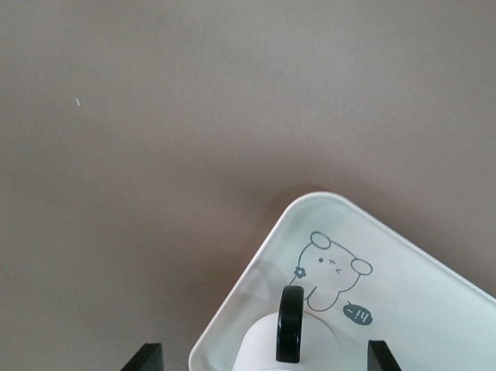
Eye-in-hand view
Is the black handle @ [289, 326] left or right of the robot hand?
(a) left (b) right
b
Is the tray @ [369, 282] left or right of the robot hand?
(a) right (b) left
a
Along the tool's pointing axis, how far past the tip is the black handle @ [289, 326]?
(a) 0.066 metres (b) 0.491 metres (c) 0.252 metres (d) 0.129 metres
a
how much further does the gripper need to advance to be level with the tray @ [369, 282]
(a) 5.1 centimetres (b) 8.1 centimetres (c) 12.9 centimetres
c
